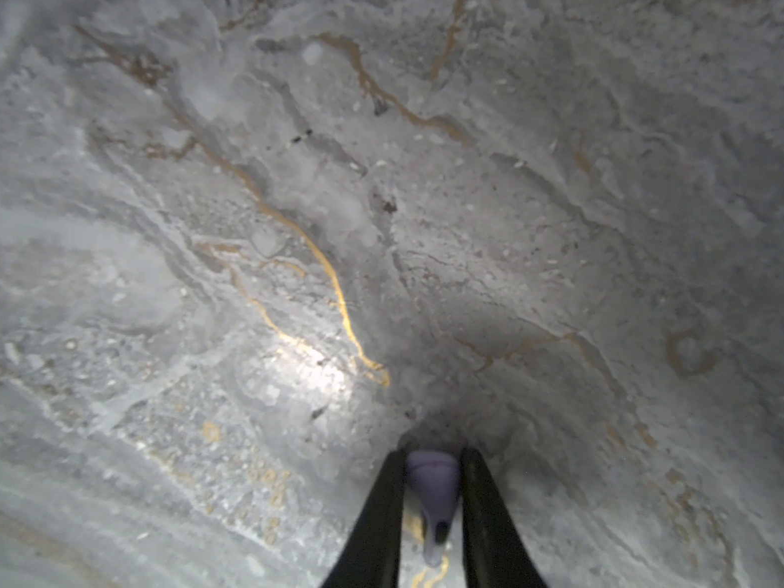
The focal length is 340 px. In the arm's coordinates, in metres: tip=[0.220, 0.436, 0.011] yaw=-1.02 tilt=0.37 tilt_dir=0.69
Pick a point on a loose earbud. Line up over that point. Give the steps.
Loose earbud: at (434, 487)
Where the gripper would land: (429, 470)
Error right in the image ≈ 0.002 m
Error up in the image ≈ -0.001 m
Image right, in the arm's axes = (cos(yaw), sin(yaw)) = (cos(-1.02), sin(-1.02)) = (0.523, -0.852)
Image up, in the arm's axes = (-sin(yaw), cos(yaw)) = (0.852, 0.523)
Move = error right * image right + error up * image up = 0.002 * (0.523, -0.852) + (-0.001) * (0.852, 0.523) = (0.000, -0.002) m
Goal = tip + move = (0.220, 0.436) + (0.000, -0.002) = (0.220, 0.434) m
Length of the move = sqrt(0.000^2 + (-0.002)^2) = 0.002 m
Lined up to begin with (within 0.02 m)? 0.002 < 0.02, so yes
